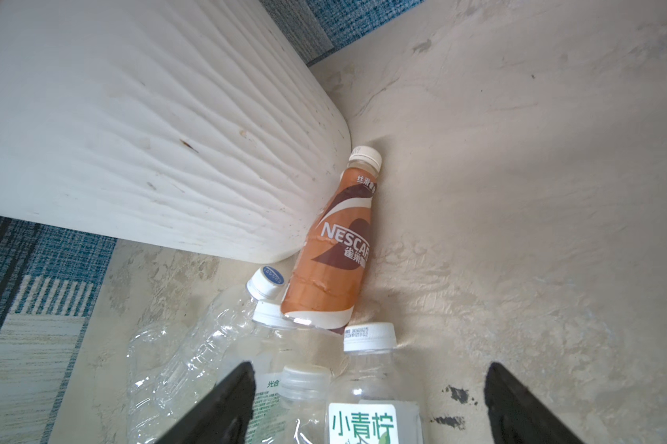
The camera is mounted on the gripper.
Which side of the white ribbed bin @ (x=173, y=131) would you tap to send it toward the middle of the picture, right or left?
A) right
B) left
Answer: B)
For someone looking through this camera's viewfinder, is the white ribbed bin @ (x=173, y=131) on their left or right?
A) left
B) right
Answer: A)
